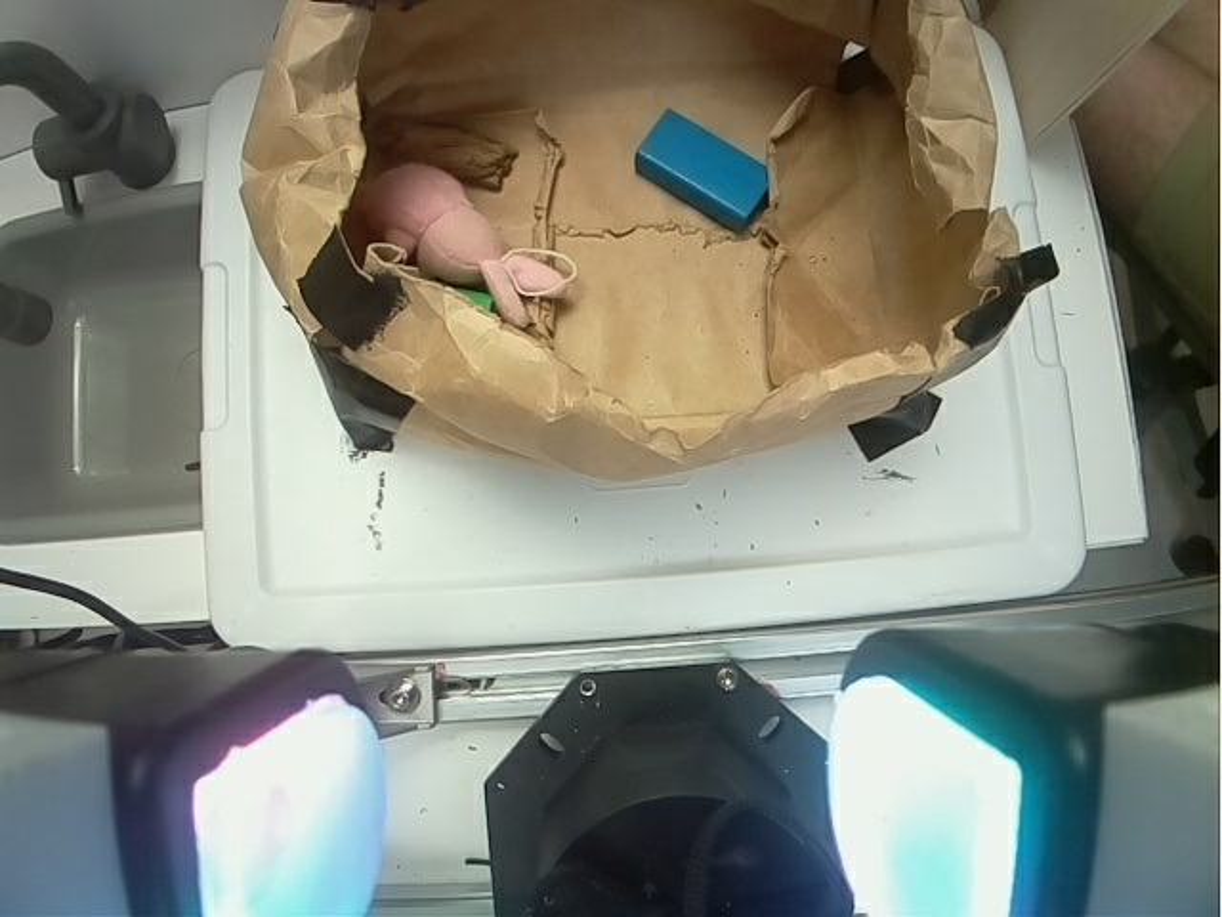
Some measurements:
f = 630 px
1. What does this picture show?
An open brown paper bag holding a few objects sits on a white plastic surface beside a sink, with gripper parts in the foreground.
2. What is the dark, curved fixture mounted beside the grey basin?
A faucet
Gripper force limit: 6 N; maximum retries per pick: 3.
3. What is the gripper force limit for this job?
The gripper force limit is 6 N.
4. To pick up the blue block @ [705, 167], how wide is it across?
~0.034 meters.
